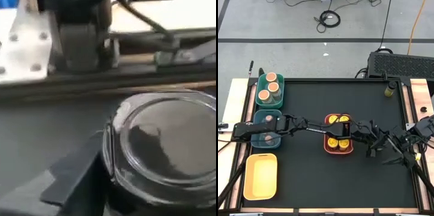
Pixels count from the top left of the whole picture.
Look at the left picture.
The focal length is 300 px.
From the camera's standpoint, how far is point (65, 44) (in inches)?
9.61

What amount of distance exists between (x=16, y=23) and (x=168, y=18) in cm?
15.8

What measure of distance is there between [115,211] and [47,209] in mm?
37

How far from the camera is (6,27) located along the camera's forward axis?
330 mm

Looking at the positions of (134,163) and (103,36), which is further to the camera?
(103,36)

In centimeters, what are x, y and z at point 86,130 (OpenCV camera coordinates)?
(-1.6, 1.7, 23.4)

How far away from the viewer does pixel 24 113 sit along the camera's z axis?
25.4cm

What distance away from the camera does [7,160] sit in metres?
0.223

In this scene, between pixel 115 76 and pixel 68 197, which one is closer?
pixel 68 197

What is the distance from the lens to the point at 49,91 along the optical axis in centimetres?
26.5

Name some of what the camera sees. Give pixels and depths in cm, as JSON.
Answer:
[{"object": "jar", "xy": [176, 162], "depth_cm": 7.8}]

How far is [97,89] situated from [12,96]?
0.240 ft

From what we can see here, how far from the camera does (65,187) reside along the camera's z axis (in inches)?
2.57

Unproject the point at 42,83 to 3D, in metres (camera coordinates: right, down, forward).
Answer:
(-0.055, -0.021, 0.262)

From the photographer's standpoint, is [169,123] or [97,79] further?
[97,79]

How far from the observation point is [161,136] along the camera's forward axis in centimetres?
8.4

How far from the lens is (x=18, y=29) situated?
0.306m
